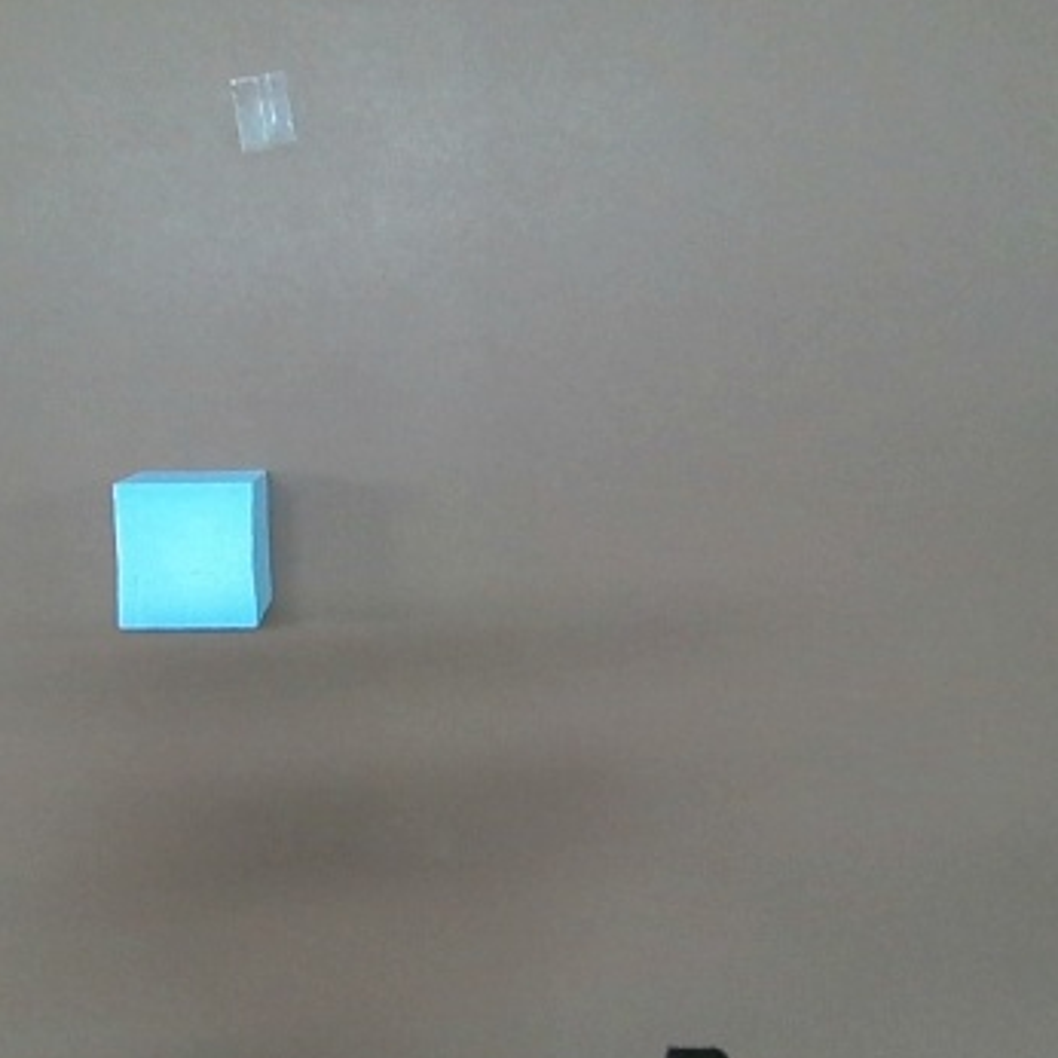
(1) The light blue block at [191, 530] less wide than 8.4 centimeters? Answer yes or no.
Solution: yes
